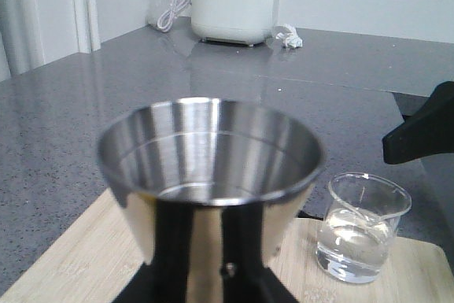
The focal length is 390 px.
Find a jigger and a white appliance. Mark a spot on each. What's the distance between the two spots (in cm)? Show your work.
Jigger: pixel (210, 227), depth ≈ 6.7 cm
White appliance: pixel (234, 18), depth ≈ 92.9 cm
Offset across the image ≈ 38.0 cm
Depth offset = 92.9 - 6.7 = 86.2 cm
Total distance = √(offset across the image² + depth offset²) = √(38.0² + 86.2²) = 94.2 cm
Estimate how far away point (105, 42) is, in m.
0.93
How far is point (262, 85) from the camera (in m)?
0.70
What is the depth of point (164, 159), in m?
0.10
